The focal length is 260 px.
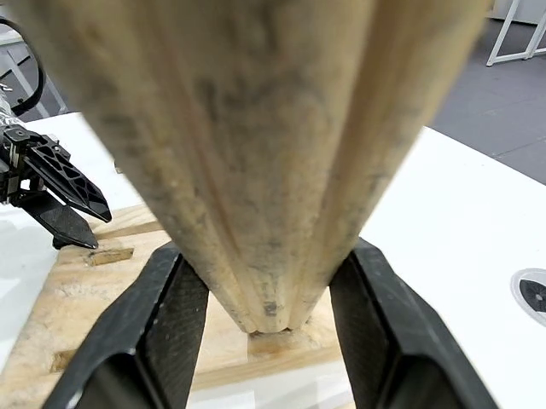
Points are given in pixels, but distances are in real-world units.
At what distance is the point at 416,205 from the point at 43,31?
0.30 metres

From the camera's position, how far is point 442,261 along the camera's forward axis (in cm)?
22.3

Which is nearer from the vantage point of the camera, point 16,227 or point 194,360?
point 194,360

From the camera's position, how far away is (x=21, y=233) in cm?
29.1

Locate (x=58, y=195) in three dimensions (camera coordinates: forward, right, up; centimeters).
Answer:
(21.3, -17.4, 2.1)

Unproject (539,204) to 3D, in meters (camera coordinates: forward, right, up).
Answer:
(0.254, 0.267, 0.015)

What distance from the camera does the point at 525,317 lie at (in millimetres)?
184

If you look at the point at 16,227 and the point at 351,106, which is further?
the point at 16,227

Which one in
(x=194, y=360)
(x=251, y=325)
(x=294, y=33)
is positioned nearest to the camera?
(x=294, y=33)

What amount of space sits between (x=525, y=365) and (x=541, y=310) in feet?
0.16

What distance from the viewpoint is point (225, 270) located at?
0.07 m

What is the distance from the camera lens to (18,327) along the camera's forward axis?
209 mm

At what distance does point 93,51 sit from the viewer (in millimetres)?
35

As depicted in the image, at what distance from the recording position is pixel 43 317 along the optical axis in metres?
0.19

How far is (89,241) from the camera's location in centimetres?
24.1

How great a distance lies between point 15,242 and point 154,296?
33.7cm

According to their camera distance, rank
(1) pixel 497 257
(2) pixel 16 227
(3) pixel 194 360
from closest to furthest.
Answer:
(3) pixel 194 360, (1) pixel 497 257, (2) pixel 16 227

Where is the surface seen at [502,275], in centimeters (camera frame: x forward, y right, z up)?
(20.8, 18.7, -4.5)

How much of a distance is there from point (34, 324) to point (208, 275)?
0.20 metres

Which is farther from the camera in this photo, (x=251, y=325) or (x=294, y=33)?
(x=251, y=325)

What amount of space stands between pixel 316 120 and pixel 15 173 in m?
0.27

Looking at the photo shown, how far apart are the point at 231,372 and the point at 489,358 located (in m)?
0.17

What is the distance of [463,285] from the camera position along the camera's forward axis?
20.6 centimetres
